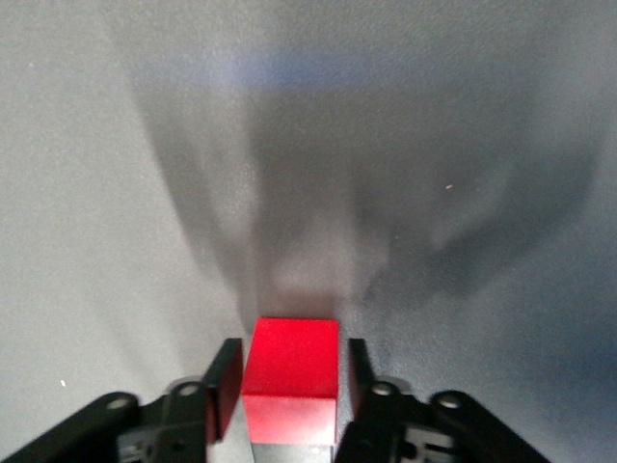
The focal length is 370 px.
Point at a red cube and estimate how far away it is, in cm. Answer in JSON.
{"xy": [290, 371], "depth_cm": 13.4}
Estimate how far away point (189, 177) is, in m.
0.125
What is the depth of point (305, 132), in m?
0.114
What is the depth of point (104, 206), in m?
0.133
